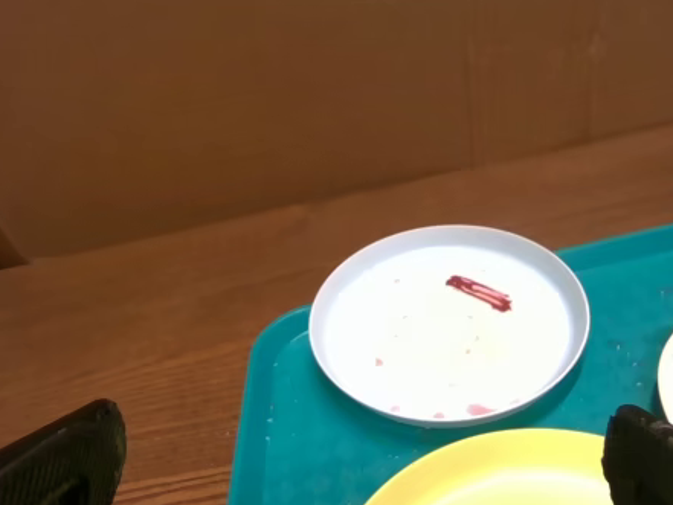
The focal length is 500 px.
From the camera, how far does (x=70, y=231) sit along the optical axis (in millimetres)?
690

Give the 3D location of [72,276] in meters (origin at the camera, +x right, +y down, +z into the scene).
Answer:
(-0.301, 0.028, 0.581)

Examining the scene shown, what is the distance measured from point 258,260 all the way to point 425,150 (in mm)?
242

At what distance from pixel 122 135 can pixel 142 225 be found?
0.124 meters

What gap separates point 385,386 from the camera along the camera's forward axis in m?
0.317

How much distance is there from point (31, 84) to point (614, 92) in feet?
2.215

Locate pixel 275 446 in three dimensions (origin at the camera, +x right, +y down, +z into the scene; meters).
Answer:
(-0.037, 0.118, 0.304)

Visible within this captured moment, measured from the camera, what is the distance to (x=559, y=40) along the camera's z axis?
1.738 ft

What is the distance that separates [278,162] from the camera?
0.612 metres

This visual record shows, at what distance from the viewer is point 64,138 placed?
614 millimetres

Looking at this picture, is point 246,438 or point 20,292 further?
point 20,292

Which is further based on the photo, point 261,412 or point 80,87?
point 80,87

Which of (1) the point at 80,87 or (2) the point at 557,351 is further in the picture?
(1) the point at 80,87

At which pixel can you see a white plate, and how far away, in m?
(450, 322), 0.348 m

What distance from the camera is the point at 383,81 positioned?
21.77 inches

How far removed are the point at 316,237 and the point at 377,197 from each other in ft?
0.324

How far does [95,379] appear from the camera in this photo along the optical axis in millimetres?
407

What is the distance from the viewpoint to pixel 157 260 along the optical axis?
57.1 centimetres
